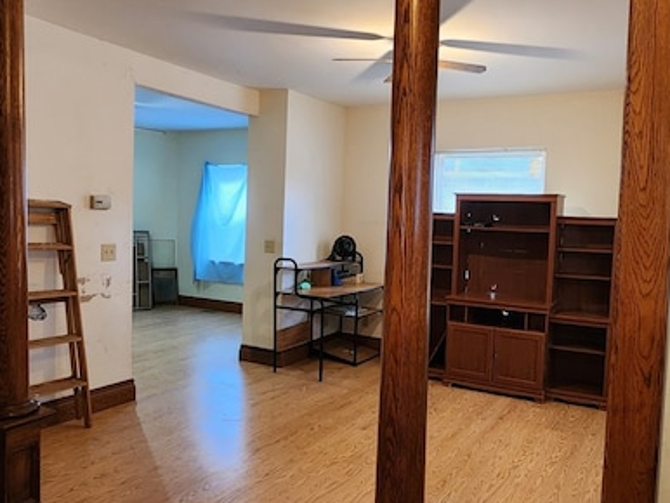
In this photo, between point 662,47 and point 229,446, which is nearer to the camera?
point 662,47

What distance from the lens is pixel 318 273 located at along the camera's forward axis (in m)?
5.34

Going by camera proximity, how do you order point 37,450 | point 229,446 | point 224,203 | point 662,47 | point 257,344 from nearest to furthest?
point 662,47
point 37,450
point 229,446
point 257,344
point 224,203

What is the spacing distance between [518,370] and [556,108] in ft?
7.67

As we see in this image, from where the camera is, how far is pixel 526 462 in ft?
10.3

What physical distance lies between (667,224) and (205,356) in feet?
16.3

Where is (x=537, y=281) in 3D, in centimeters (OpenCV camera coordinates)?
(179, 27, 468)

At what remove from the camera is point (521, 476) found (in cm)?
297

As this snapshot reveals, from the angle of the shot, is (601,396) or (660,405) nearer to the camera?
(660,405)

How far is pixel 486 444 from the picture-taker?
339 cm

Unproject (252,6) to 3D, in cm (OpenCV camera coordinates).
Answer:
(-44, -132, 299)

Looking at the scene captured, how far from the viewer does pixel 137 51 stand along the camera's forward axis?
4.00 m

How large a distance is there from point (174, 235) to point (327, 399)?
5005 mm

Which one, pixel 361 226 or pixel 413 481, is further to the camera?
pixel 361 226

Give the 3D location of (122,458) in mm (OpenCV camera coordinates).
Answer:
(-1194, 1178, 3169)

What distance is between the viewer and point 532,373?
4254 millimetres

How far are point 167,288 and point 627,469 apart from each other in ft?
25.9

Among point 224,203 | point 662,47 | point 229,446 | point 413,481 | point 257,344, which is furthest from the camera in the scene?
point 224,203

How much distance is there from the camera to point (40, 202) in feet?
11.4

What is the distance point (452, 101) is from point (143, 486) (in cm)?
417

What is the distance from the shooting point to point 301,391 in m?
4.43

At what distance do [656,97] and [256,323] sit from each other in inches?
179

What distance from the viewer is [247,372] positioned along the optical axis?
494 cm
